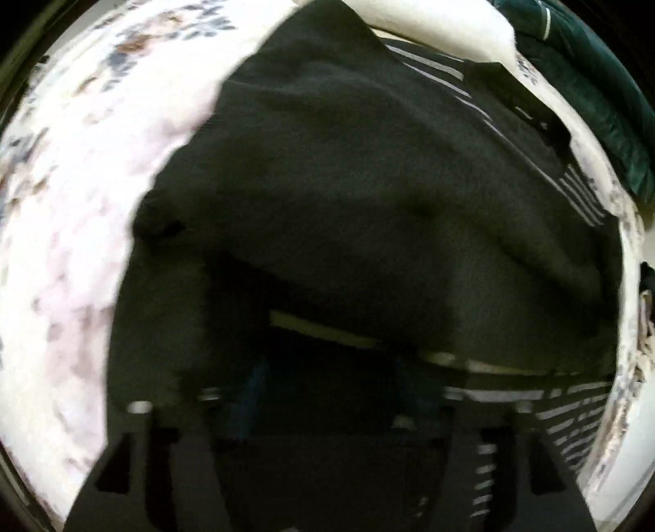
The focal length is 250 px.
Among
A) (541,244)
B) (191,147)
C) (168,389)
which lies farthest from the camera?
(541,244)

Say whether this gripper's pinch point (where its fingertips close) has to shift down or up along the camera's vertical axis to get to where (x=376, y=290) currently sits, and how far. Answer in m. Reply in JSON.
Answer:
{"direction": "up", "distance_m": 0.029}

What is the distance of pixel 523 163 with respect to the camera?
15.6 centimetres

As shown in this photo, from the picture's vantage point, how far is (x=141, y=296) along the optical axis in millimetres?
91

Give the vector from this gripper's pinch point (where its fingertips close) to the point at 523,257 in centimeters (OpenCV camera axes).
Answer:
(13.9, -4.9, 1.0)

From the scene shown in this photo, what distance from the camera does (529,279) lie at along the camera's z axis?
0.471 ft

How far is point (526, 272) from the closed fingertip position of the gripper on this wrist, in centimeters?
15.1

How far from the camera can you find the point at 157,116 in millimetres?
121

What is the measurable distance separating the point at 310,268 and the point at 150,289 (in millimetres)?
75

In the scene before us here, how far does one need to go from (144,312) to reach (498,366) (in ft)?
0.63

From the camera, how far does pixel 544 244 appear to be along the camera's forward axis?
5.33 inches

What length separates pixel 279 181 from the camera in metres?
0.11

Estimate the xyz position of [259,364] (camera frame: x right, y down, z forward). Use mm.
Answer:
(-29, 36, 96)

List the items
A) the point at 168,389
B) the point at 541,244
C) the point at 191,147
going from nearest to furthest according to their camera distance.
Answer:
the point at 168,389 < the point at 191,147 < the point at 541,244

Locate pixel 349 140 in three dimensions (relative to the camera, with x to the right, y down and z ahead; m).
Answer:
(0.011, -0.076, 0.124)

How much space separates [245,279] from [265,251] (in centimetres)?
1.6

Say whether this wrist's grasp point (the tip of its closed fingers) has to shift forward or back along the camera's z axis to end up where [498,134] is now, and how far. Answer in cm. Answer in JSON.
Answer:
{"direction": "forward", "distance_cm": 2.7}

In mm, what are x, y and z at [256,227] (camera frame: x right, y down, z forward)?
(-33, -22, 108)

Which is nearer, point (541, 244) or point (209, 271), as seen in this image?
point (209, 271)

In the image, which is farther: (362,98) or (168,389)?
(362,98)

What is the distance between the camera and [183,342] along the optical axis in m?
0.09

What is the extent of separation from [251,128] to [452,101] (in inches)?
6.46

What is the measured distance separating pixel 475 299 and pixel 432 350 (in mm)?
40

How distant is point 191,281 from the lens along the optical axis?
0.10 meters

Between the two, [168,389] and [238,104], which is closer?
[168,389]

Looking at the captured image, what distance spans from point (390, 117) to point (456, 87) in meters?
0.12

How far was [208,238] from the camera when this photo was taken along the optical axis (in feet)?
0.35
